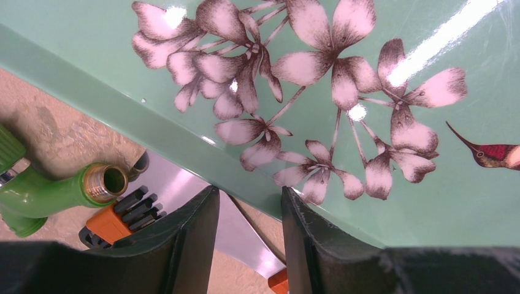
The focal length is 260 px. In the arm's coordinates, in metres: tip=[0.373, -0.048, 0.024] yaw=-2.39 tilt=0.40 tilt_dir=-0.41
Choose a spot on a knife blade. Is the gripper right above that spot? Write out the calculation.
Knife blade: pixel (167, 180)
Going straight down, the gripper lands at: (250, 192)
Error right in the picture: about -0.058 m
Error up in the picture: about -0.008 m (as if seen from straight overhead; perspective puts the point's pixel above the landing spot)
Picture right, in the arm's axes = (cos(yaw), sin(yaw)) = (cos(-2.39), sin(-2.39)) = (-0.731, -0.683)
Picture up, in the arm's axes = (-sin(yaw), cos(yaw)) = (0.683, -0.731)
Move = error right * picture right + error up * picture up = -0.058 * (-0.731, -0.683) + (-0.008) * (0.683, -0.731) = (0.037, 0.045) m
New position = tip + move = (0.373, -0.048) + (0.037, 0.045) = (0.410, -0.003) m
Distance to move = sqrt(0.037^2 + 0.045^2) = 0.058 m
Lined up (within 0.02 m)? 0.058 >= 0.02, so no
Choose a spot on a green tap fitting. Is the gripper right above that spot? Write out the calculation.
Green tap fitting: pixel (35, 197)
Going straight down, the gripper lands at: (250, 192)
Error right in the picture: about -0.136 m
Error up in the picture: about -0.014 m
Picture right, in the arm's axes = (cos(yaw), sin(yaw)) = (cos(-2.39), sin(-2.39)) = (-0.731, -0.683)
Picture up, in the arm's axes = (-sin(yaw), cos(yaw)) = (0.683, -0.731)
Move = error right * picture right + error up * picture up = -0.136 * (-0.731, -0.683) + (-0.014) * (0.683, -0.731) = (0.090, 0.103) m
New position = tip + move = (0.373, -0.048) + (0.090, 0.103) = (0.463, 0.055) m
Distance to move = sqrt(0.090^2 + 0.103^2) = 0.137 m
Lined up (within 0.02 m)? 0.137 >= 0.02, so no
